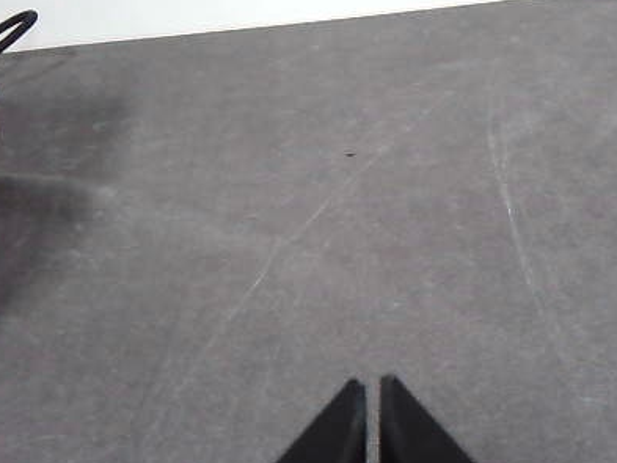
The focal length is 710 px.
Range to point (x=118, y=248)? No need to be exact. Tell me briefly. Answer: I'd say 39 cm.
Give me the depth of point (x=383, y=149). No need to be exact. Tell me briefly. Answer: Roughly 45 cm from the viewpoint.
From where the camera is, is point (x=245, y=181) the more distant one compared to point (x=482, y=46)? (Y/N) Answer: N.
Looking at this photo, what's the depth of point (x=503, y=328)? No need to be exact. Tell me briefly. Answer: Approximately 30 cm.
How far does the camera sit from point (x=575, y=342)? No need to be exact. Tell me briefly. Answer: Roughly 29 cm from the viewpoint.
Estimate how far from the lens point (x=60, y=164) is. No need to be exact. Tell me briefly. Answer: Its depth is about 48 cm.
